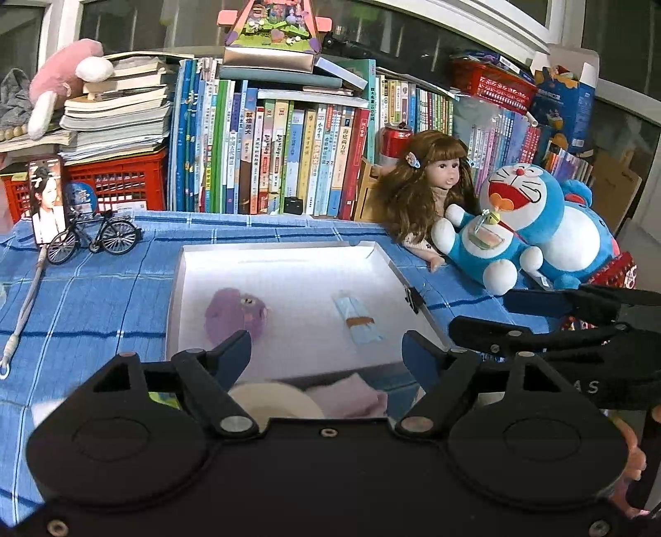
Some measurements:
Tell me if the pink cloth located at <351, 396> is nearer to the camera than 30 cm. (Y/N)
Y
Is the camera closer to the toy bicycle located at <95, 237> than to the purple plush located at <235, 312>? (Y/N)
N
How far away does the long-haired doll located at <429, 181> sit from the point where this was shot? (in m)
approximately 0.524 m
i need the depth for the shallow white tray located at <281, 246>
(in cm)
approximately 44.6 cm
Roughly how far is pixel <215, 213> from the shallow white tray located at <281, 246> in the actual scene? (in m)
approximately 0.195 m
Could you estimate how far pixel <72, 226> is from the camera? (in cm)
approximately 38.0 cm
